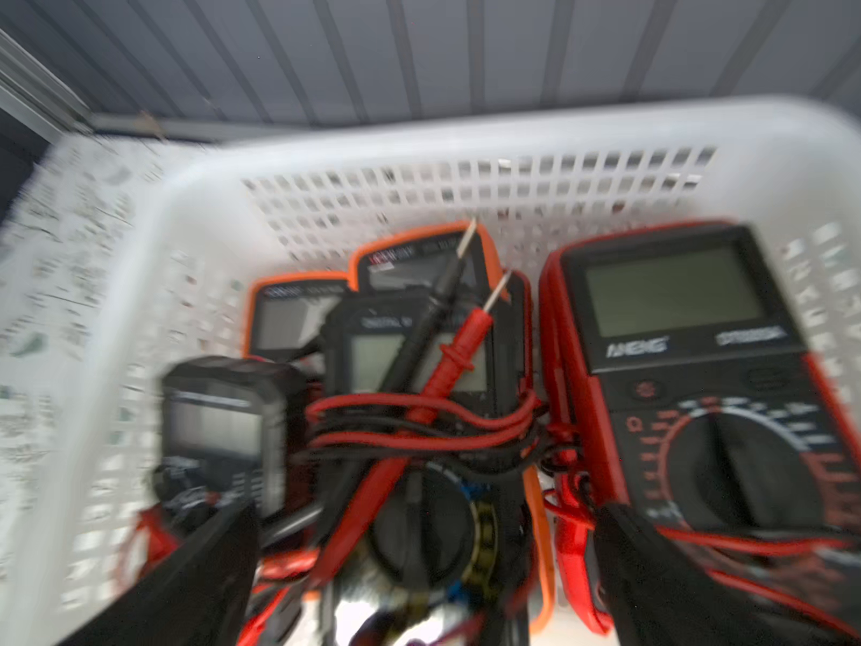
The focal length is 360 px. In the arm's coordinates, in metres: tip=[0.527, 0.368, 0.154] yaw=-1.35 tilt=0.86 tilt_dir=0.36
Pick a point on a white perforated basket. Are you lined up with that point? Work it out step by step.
White perforated basket: pixel (488, 129)
Where the gripper would land if it went straight down: (454, 509)
Offset right in the picture ≈ 0.022 m
Offset up in the picture ≈ 0.165 m
Picture right, in the arm's axes = (cos(yaw), sin(yaw)) = (cos(-1.35), sin(-1.35)) = (0.219, -0.976)
Picture up, in the arm's axes = (-sin(yaw), cos(yaw)) = (0.976, 0.219)
Move = offset right · picture right + offset up · picture up = 0.022 · (0.219, -0.976) + 0.165 · (0.976, 0.219) = (0.166, 0.015) m
Goal = tip + move = (0.527, 0.368) + (0.166, 0.015) = (0.693, 0.383) m
Length of the move = √(0.166² + 0.015²) = 0.167 m
Lined up (within 0.02 m)? 0.167 ≥ 0.02, so no
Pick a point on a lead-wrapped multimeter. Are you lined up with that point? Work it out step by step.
Lead-wrapped multimeter: pixel (421, 536)
Where the gripper would land if it went straight down: (454, 509)
Offset right in the picture ≈ -0.013 m
Offset up in the picture ≈ -0.009 m
Picture right, in the arm's axes = (cos(yaw), sin(yaw)) = (cos(-1.35), sin(-1.35)) = (0.219, -0.976)
Picture up, in the arm's axes = (-sin(yaw), cos(yaw)) = (0.976, 0.219)
Move = offset right · picture right + offset up · picture up = -0.013 · (0.219, -0.976) + (-0.009) · (0.976, 0.219) = (-0.012, 0.011) m
Goal = tip + move = (0.527, 0.368) + (-0.012, 0.011) = (0.515, 0.379) m
Length of the move = √((-0.012)² + 0.011²) = 0.016 m
Lined up (within 0.02 m)? 0.016 < 0.02, so yes
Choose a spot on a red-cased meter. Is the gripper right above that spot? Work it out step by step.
Red-cased meter: pixel (701, 391)
Where the gripper would land if it went straight down: (454, 509)
Offset right in the picture ≈ 0.091 m
Offset up in the picture ≈ 0.039 m
Picture right, in the arm's axes = (cos(yaw), sin(yaw)) = (cos(-1.35), sin(-1.35)) = (0.219, -0.976)
Picture up, in the arm's axes = (-sin(yaw), cos(yaw)) = (0.976, 0.219)
Move = offset right · picture right + offset up · picture up = 0.091 · (0.219, -0.976) + 0.039 · (0.976, 0.219) = (0.058, -0.080) m
Goal = tip + move = (0.527, 0.368) + (0.058, -0.080) = (0.585, 0.288) m
Length of the move = √(0.058² + (-0.080)²) = 0.099 m
Lined up (within 0.02 m)? 0.099 ≥ 0.02, so no
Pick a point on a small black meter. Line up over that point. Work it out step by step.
Small black meter: pixel (226, 425)
Where the gripper would land if it went straight down: (454, 509)
Offset right in the picture ≈ -0.093 m
Offset up in the picture ≈ 0.029 m
Picture right, in the arm's axes = (cos(yaw), sin(yaw)) = (cos(-1.35), sin(-1.35)) = (0.219, -0.976)
Picture up, in the arm's axes = (-sin(yaw), cos(yaw)) = (0.976, 0.219)
Move = offset right · picture right + offset up · picture up = -0.093 · (0.219, -0.976) + 0.029 · (0.976, 0.219) = (0.008, 0.097) m
Goal = tip + move = (0.527, 0.368) + (0.008, 0.097) = (0.535, 0.465) m
Length of the move = √(0.008² + 0.097²) = 0.097 m
Lined up to begin with (within 0.02 m)? 0.097 ≥ 0.02, so no
